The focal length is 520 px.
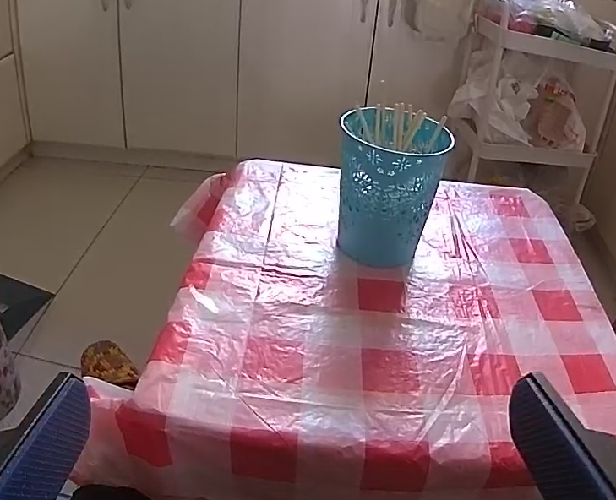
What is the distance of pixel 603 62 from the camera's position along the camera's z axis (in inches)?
41.67

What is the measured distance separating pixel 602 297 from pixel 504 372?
937 millimetres

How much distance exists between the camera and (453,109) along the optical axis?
1.255 m

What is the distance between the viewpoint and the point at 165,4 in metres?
1.326

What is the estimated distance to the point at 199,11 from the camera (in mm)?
1335

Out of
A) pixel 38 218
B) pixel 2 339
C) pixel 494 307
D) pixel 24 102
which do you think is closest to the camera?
pixel 494 307

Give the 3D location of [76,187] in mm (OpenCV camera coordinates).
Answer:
(-734, -196, 1528)

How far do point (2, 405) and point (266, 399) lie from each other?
68.0 centimetres

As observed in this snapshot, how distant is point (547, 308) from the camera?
1.899 ft

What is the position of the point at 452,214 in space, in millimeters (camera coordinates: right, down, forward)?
(210, -50, 736)

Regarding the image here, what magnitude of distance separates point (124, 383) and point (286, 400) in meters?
0.486

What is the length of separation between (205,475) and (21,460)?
38.6 cm

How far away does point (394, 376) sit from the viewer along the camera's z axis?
48.3 centimetres

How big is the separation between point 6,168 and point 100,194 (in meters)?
0.382

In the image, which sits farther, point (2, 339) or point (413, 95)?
point (413, 95)

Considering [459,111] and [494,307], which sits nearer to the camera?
[494,307]

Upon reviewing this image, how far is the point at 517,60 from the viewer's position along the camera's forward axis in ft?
3.650

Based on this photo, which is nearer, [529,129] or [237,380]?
[237,380]

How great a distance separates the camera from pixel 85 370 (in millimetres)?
857

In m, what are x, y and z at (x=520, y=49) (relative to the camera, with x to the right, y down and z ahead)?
(0.486, -0.451, 1.048)

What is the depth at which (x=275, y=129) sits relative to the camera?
153.4 centimetres

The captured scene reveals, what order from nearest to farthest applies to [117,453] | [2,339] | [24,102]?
[117,453] → [2,339] → [24,102]

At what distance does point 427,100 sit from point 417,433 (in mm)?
1182
